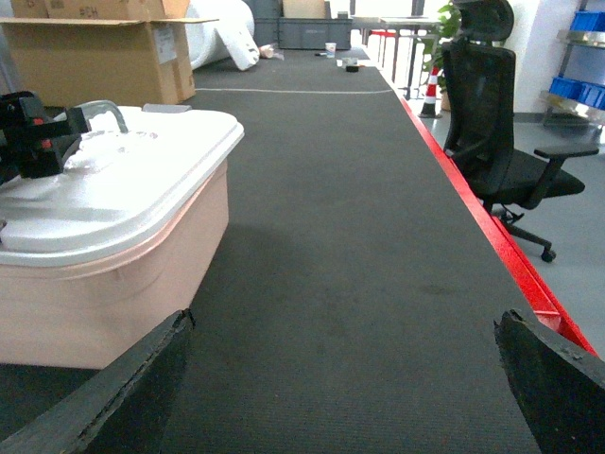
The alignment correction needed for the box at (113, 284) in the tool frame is 15 centimeters to the left and 9 centimeters down.
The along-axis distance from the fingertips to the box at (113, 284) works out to 14 centimeters.
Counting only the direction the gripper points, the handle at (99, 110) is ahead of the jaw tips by 31 centimeters.
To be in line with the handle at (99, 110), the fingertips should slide 23 centimeters to the left.
